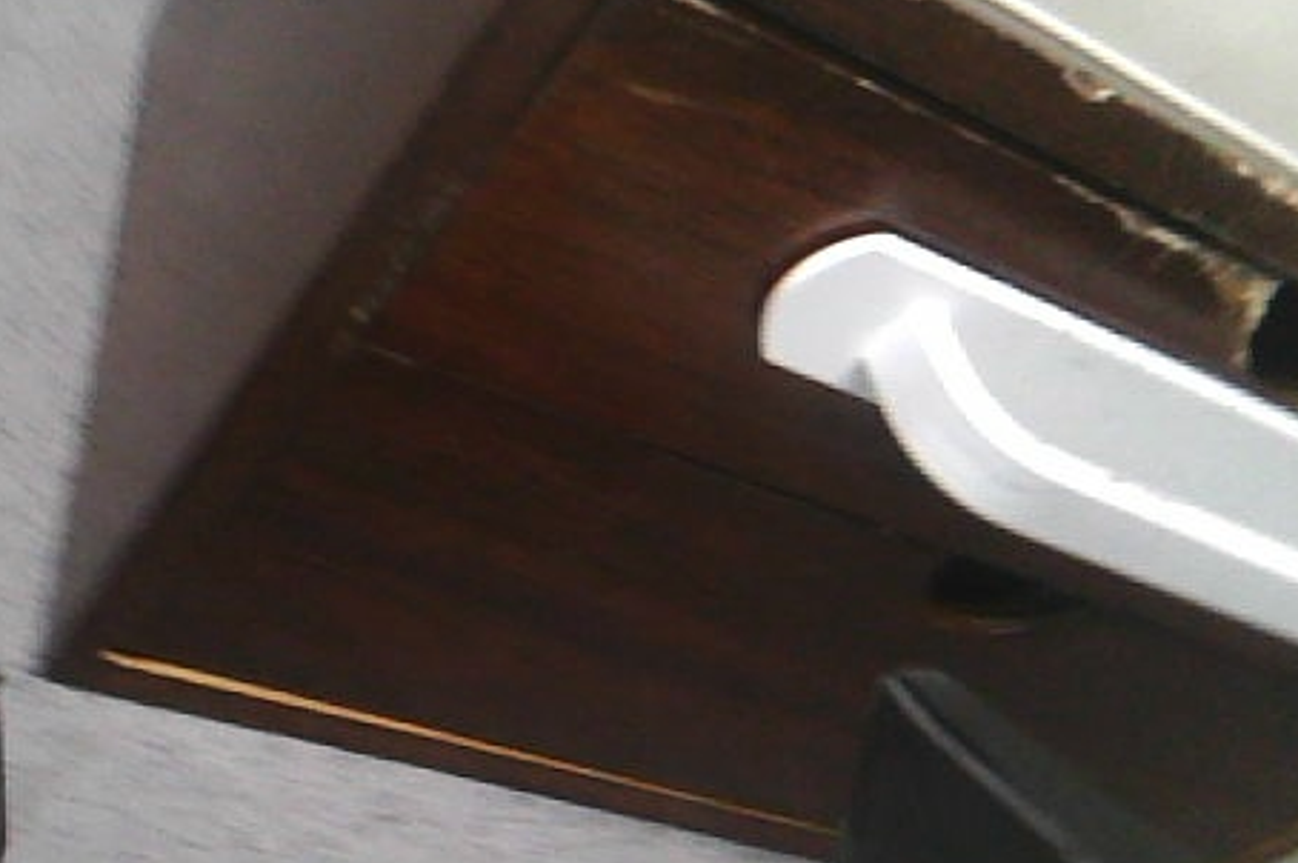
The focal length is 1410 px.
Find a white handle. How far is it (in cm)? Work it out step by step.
Position in the image: (1085, 481)
Endpoints: (1035, 538), (1125, 337)
Size in pixels = √((1125 - 1035)² + (538 - 337)²) = 220 px
True size ≈ 3.8 cm
Distance = focal length · true size / size in pixels = 1410 · 3.8 / 220 = 24.4 cm
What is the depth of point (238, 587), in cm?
27.6
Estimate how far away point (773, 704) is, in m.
0.321
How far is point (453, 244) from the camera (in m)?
0.217
